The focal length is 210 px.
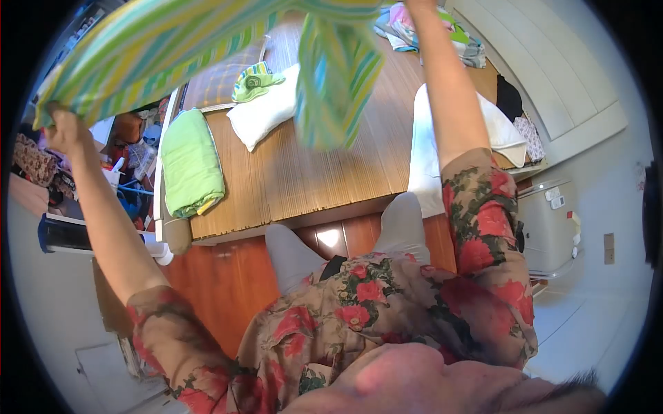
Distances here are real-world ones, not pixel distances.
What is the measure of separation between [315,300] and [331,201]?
45.2 cm

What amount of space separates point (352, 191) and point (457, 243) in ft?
1.756

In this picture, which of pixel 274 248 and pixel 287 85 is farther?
pixel 287 85

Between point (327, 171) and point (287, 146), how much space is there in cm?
19.9

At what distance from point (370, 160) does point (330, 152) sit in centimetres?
15.0

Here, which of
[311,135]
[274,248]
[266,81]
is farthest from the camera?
[266,81]

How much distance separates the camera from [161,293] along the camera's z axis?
0.618 feet

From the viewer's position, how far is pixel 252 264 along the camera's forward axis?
1.138 m

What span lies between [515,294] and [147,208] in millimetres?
1996

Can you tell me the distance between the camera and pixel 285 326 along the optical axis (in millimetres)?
255

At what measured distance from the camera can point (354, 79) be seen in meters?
0.517

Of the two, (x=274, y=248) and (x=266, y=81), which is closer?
(x=274, y=248)

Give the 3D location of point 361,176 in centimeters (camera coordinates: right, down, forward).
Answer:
(9.7, -14.0, 74.9)

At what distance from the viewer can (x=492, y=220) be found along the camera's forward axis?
0.187 metres

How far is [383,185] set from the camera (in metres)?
0.738

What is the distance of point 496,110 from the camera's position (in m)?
0.688

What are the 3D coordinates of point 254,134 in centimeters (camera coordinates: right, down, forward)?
(-31.3, -31.7, 75.1)

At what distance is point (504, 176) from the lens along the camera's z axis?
19.1 centimetres

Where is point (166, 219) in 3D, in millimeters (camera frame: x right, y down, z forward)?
(-728, 16, 707)

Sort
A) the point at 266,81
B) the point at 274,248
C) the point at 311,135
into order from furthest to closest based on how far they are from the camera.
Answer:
the point at 266,81
the point at 274,248
the point at 311,135

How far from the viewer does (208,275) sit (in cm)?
111.7

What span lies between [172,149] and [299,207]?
2.047ft
